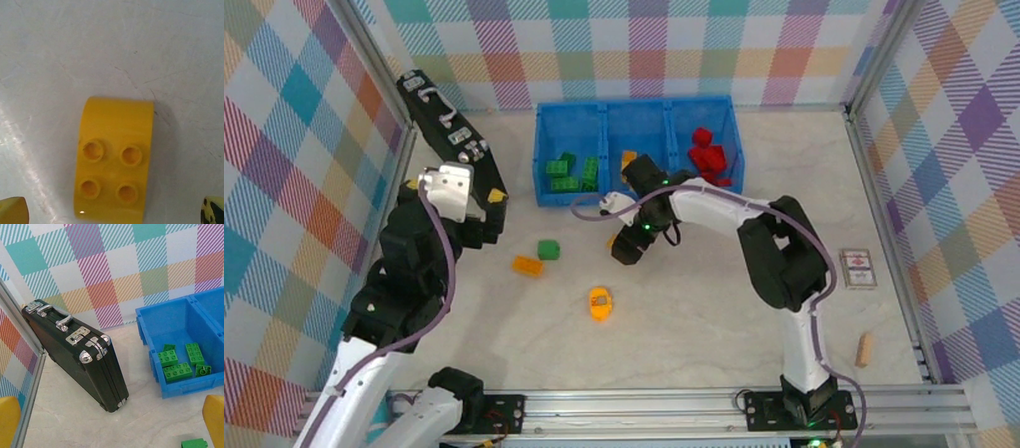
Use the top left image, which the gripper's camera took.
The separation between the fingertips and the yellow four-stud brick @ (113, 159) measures 2.0 centimetres.
